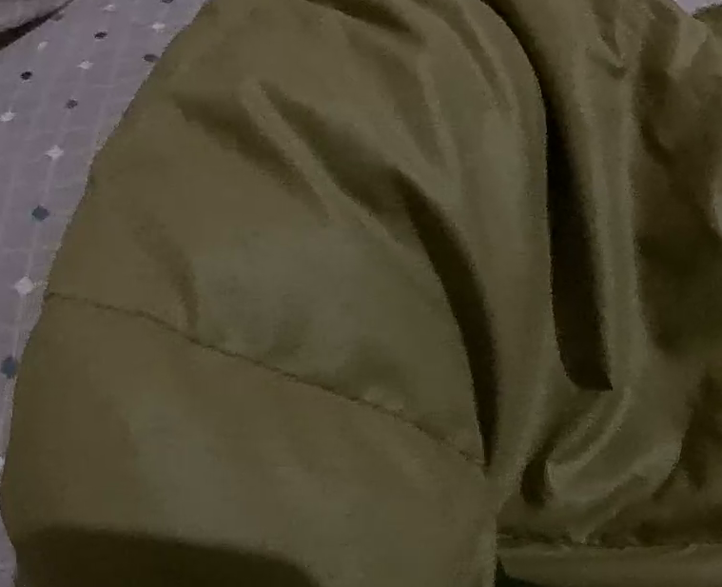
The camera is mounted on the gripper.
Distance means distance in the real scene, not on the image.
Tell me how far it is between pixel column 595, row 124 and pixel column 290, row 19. 83 millimeters
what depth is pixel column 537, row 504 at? 128 millimeters
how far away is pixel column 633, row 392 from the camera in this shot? 142 millimeters
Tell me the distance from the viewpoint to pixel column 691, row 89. 155 millimeters
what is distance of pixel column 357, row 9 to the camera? 124 millimeters
